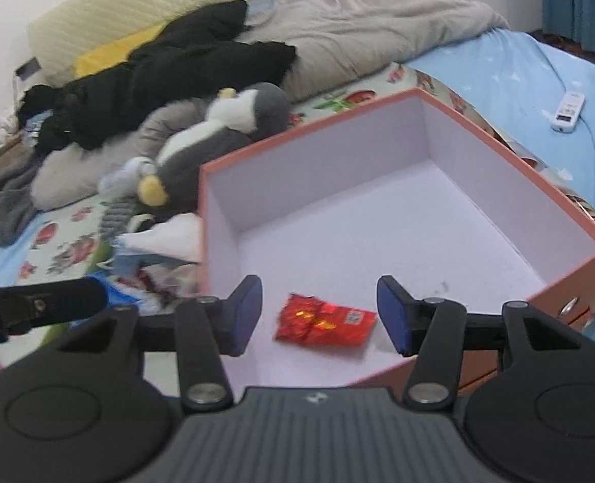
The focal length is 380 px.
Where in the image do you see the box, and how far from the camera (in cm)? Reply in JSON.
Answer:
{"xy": [563, 205], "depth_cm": 25.6}

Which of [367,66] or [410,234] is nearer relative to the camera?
[410,234]

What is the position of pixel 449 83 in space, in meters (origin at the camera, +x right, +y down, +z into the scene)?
(0.307, -0.314, 0.675)

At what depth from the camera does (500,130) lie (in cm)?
36.9

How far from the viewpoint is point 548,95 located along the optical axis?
1.810 ft

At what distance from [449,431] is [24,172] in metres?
1.308

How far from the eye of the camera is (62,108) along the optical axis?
964 mm

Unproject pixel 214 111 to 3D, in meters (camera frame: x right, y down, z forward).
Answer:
(-0.151, -0.227, 0.635)

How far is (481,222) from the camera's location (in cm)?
41.5

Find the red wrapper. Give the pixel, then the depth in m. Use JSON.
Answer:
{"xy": [324, 327], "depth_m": 0.380}

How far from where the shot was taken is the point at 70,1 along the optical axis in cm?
146.1

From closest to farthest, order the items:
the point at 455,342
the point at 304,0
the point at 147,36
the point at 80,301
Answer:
the point at 455,342, the point at 80,301, the point at 304,0, the point at 147,36

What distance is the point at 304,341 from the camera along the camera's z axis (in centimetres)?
37.9

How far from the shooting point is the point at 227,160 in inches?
18.60

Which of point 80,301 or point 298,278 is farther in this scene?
point 298,278

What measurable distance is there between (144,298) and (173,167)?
0.202 m

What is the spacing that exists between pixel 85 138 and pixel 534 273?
0.943 m

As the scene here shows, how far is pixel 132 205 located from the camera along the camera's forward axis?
2.012 ft

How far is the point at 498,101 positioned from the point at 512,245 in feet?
1.158
